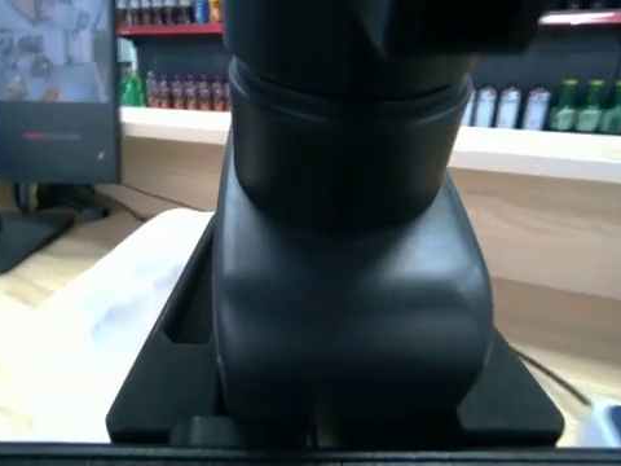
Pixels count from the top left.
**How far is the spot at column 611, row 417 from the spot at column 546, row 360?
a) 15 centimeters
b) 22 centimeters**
a) 15 centimeters

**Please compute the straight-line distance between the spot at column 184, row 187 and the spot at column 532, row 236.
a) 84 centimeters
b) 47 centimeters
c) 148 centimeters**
b) 47 centimeters

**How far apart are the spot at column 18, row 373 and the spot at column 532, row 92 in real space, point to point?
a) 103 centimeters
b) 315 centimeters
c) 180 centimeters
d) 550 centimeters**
c) 180 centimeters

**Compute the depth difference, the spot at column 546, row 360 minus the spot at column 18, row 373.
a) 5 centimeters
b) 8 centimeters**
a) 5 centimeters

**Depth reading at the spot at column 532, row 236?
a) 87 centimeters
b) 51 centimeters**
b) 51 centimeters

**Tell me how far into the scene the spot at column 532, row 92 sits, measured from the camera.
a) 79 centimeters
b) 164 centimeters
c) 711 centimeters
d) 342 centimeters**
b) 164 centimeters

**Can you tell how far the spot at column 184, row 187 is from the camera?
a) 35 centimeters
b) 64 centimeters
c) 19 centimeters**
b) 64 centimeters

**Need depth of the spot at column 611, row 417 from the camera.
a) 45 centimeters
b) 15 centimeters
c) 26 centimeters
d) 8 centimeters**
c) 26 centimeters

